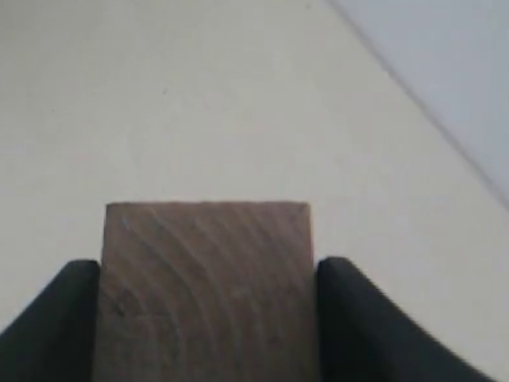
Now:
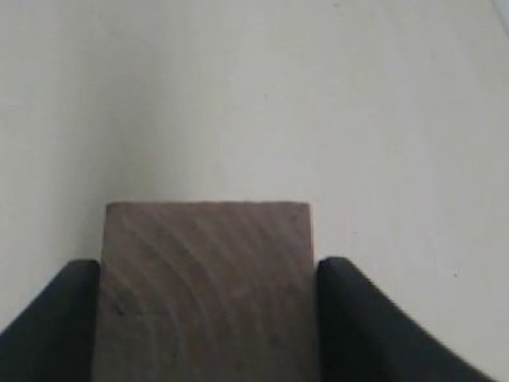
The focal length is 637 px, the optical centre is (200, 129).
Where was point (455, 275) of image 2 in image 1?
[171, 92]
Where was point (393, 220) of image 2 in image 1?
[96, 67]
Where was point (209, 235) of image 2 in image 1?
moved
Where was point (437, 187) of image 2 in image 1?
[140, 17]
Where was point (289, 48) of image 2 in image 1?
out of view
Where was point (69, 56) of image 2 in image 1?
out of view
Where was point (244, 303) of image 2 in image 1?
on the gripper
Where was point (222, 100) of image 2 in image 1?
out of view
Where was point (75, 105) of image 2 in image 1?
out of view
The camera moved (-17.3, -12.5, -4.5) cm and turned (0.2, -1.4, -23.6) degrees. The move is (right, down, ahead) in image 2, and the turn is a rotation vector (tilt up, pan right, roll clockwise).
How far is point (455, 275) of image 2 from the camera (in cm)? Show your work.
In image 1: (171, 92)
Lens distortion: small
With the camera's turn undone = (171, 92) rotated by (-0.2, 1.4, 23.6) degrees = (203, 89)
Parallax in x = 203 - 455 = -252 px
Pixels from centre = 203 - 200 = 3 px
Depth = (focal length * move right - pixels from centre * move ahead) / parallax = (637 * (-17.3) - 3 * (-4.5)) / (-252) = (-11020.1 - (-13.5)) / (-252) = -11006.6 / (-252) = 43.7 cm
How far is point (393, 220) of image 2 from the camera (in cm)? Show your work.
In image 1: (96, 67)
Lens distortion: small
With the camera's turn undone = (96, 67) rotated by (-0.2, 1.4, 23.6) degrees = (144, 36)
Parallax in x = 144 - 393 = -249 px
Pixels from centre = 144 - 200 = -56 px
Depth = (focal length * move right - pixels from centre * move ahead) / parallax = (637 * (-17.3) - (-56) * (-4.5)) / (-249) = (-11020.1 - 252) / (-249) = -11272.1 / (-249) = 45.3 cm
